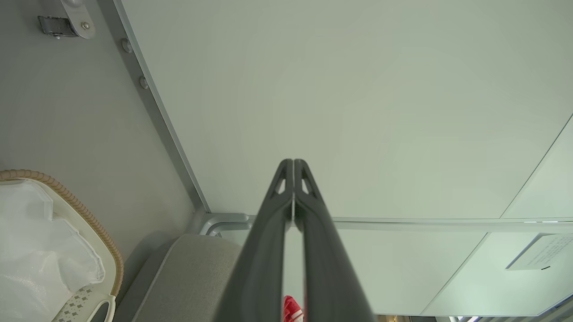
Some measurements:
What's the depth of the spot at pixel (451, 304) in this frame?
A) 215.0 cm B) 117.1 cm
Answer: B
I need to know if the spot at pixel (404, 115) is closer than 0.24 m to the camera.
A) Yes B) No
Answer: B
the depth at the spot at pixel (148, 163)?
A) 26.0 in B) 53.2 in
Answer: A
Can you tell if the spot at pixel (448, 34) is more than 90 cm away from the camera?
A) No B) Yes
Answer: A
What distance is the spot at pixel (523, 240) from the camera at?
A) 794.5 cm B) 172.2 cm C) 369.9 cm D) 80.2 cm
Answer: D
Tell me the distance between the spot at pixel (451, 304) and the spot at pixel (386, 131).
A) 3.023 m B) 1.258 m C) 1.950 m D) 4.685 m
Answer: B
